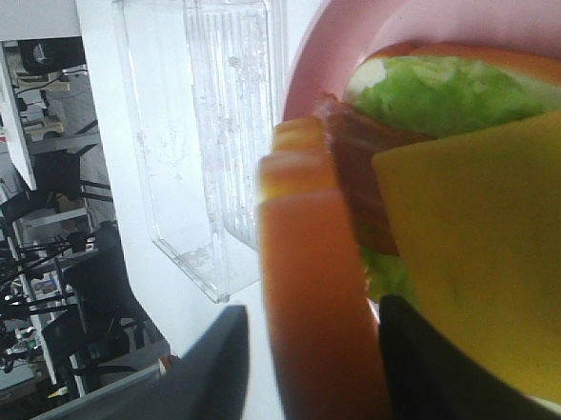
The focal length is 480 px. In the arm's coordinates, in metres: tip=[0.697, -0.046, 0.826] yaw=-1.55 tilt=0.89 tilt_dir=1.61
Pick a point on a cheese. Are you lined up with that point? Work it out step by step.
Cheese: pixel (487, 247)
Where the gripper would land if lowered vertically: (447, 263)
Gap right in the picture ≈ 0.013 m
Gap up in the picture ≈ 0.012 m
Picture right, in the arm's axes = (cos(yaw), sin(yaw)) = (cos(-1.55), sin(-1.55)) = (0.021, -1.000)
Picture up, in the arm's axes = (-sin(yaw), cos(yaw)) = (1.000, 0.021)
Move = gap right × picture right + gap up × picture up = 0.013 × (0.021, -1.000) + 0.012 × (1.000, 0.021) = (0.012, -0.013) m
Goal = tip + move = (0.697, -0.046) + (0.012, -0.013) = (0.709, -0.059) m
Length of the move = √(0.012² + (-0.013)²) = 0.018 m
Lined up (within 0.02 m)? 0.018 < 0.02, so yes
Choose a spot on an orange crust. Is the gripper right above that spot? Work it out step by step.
Orange crust: pixel (320, 343)
Where the gripper would land if lowered vertically: (447, 263)
Gap right in the picture ≈ 0.017 m, after correcting for the viewing angle (in raw pixels, the point is left of the landing spot)
Gap up in the picture ≈ 0.013 m, after correcting for the viewing angle (in raw pixels, the point is below the landing spot)
Picture right, in the arm's axes = (cos(yaw), sin(yaw)) = (cos(-1.55), sin(-1.55)) = (0.021, -1.000)
Picture up, in the arm's axes = (-sin(yaw), cos(yaw)) = (1.000, 0.021)
Move = gap right × picture right + gap up × picture up = 0.017 × (0.021, -1.000) + 0.013 × (1.000, 0.021) = (0.013, -0.017) m
Goal = tip + move = (0.697, -0.046) + (0.013, -0.017) = (0.710, -0.063) m
Length of the move = √(0.013² + (-0.017)²) = 0.021 m
Lined up (within 0.02 m)? 0.021 ≥ 0.02, so no
